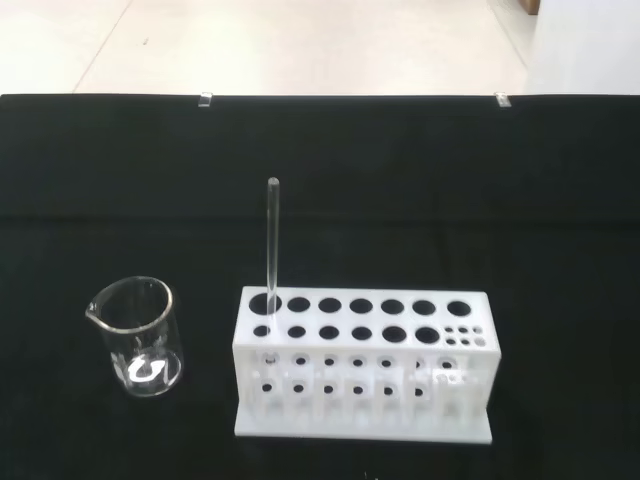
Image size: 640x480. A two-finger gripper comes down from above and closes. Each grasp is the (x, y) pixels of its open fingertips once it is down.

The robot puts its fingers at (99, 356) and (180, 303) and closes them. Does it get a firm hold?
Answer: Yes

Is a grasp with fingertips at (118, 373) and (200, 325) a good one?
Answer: No

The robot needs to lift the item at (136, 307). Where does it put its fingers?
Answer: [[84, 341], [184, 310]]

